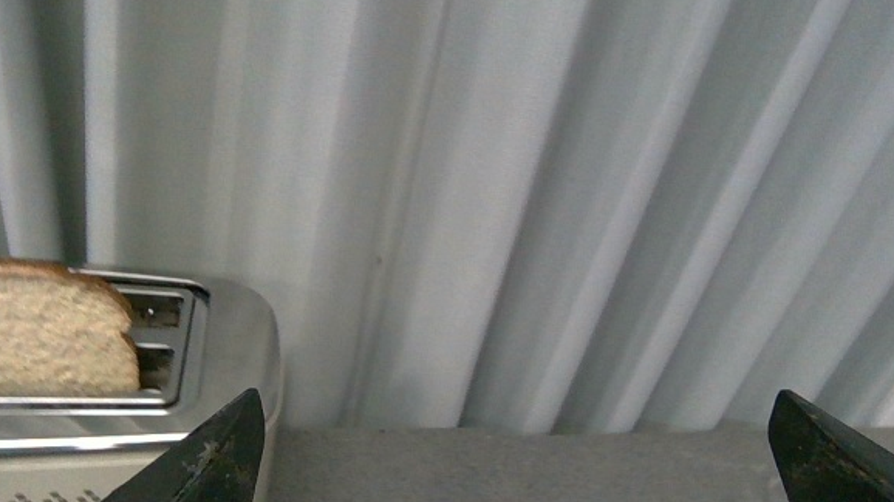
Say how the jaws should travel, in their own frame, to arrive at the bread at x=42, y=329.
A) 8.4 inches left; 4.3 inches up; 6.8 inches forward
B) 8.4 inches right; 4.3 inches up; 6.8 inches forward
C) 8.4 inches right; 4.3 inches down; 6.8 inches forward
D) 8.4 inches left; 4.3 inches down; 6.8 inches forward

D)

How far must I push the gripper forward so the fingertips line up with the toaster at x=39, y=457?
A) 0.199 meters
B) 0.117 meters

B)

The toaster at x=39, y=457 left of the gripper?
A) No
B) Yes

B)

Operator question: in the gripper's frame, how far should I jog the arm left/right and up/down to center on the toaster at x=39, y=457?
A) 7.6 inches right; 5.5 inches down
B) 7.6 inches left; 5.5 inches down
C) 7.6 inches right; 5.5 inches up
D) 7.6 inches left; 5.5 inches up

B)

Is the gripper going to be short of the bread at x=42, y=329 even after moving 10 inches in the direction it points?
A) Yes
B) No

B)

